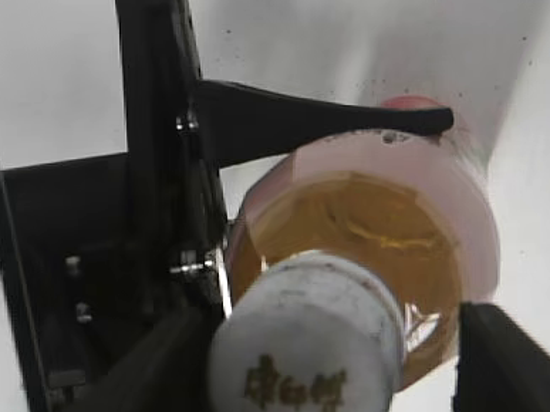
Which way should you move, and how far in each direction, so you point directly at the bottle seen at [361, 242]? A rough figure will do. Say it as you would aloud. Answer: Six millimetres right, fourteen millimetres up
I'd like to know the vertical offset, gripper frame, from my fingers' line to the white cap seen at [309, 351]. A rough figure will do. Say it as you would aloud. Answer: Seventeen millimetres up
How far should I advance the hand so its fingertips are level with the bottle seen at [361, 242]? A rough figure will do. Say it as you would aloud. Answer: Seventeen millimetres
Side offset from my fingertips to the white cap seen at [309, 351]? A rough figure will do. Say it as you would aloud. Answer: Three millimetres left
